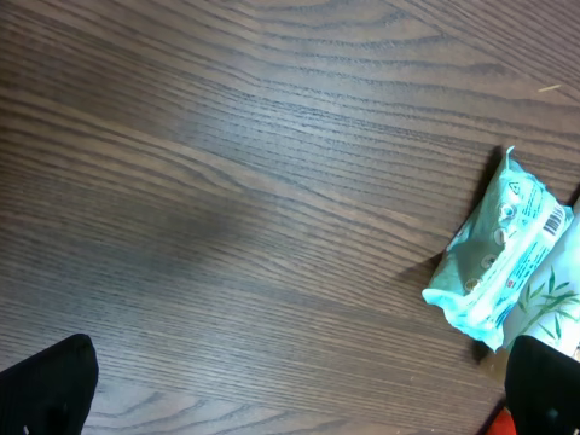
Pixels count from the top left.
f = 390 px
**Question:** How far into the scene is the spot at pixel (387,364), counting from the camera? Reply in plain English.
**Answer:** The depth is 30.0 cm.

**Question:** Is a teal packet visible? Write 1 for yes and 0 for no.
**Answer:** 1

